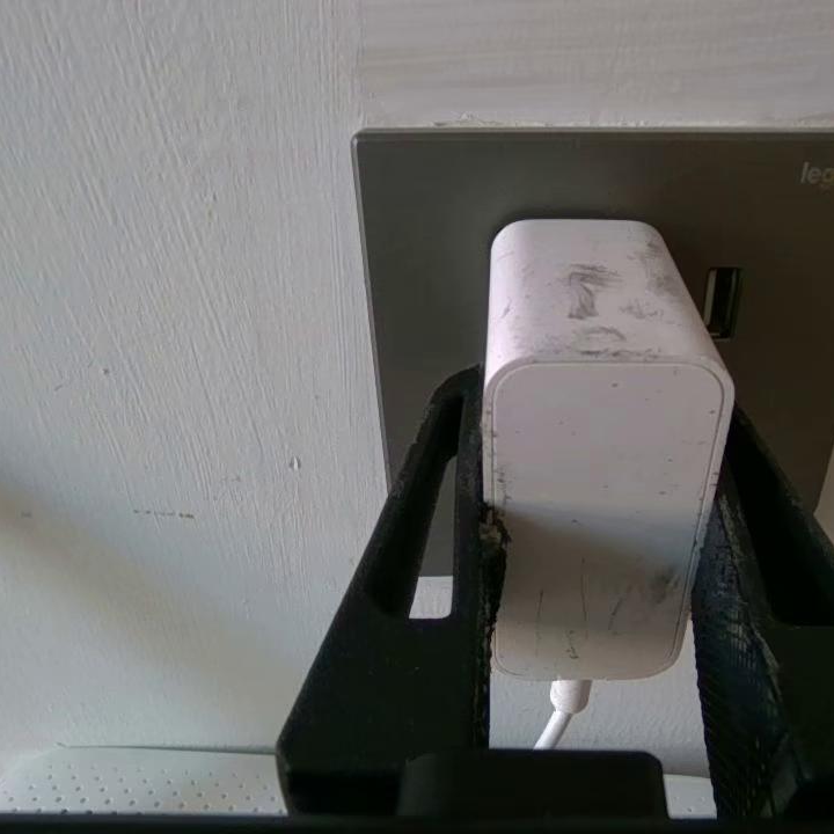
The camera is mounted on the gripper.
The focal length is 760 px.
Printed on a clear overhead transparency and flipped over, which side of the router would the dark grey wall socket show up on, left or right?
left
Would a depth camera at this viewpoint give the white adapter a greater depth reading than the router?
no
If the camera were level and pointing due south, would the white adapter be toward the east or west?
west
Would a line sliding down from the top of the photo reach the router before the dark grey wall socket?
no
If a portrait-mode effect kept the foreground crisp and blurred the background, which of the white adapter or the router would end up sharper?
the white adapter
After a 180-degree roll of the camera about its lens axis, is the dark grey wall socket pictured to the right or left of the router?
left
